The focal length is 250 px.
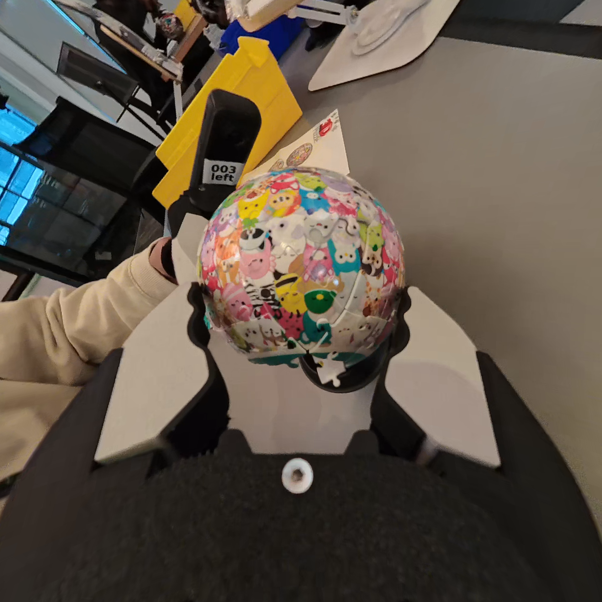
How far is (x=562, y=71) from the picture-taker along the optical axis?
196mm

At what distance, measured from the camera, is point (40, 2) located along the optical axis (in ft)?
10.251

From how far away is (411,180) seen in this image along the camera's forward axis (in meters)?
0.242

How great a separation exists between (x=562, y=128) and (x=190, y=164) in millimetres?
444

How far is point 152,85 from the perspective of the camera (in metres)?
1.567

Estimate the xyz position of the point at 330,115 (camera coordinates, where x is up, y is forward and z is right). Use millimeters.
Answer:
(276, 375, 44)

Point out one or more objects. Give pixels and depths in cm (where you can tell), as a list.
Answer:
- stand (345, 381)
- ball (301, 260): 10.2 cm
- yellow bin (270, 94): 38.7 cm
- printed leaflet (312, 153): 36.6 cm

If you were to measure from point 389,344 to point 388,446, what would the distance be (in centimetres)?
6.8

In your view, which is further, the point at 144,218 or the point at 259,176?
the point at 144,218

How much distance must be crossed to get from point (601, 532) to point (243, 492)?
0.550 ft

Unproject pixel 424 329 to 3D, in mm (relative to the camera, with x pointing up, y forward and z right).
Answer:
(-10, 92, 45)

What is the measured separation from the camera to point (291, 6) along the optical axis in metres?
0.312

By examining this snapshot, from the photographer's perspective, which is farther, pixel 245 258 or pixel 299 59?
pixel 299 59

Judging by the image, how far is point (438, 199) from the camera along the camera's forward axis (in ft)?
0.715

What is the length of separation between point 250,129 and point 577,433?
29.5 centimetres

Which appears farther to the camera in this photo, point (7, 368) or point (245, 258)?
point (7, 368)

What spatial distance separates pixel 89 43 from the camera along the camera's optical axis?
345.1 centimetres

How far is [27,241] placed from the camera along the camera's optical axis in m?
3.625
